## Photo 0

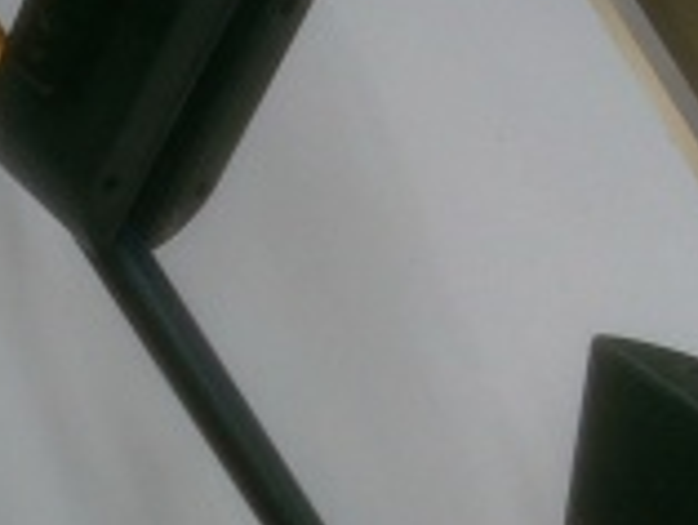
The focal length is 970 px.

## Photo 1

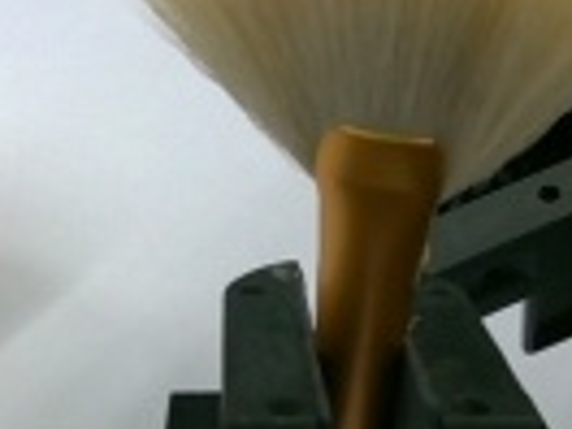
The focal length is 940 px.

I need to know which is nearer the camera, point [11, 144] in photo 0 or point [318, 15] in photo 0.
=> point [11, 144] in photo 0
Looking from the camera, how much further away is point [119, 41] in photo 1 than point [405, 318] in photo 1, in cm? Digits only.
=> 36.4
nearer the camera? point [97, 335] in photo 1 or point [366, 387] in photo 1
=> point [366, 387] in photo 1
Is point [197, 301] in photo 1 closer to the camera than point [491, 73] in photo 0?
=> yes
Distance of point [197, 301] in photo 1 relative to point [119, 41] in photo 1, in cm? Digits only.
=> 17.7
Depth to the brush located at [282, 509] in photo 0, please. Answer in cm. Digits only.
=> 11.6
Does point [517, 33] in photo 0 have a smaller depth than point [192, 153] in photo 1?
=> no
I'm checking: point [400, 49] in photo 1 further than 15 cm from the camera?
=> no
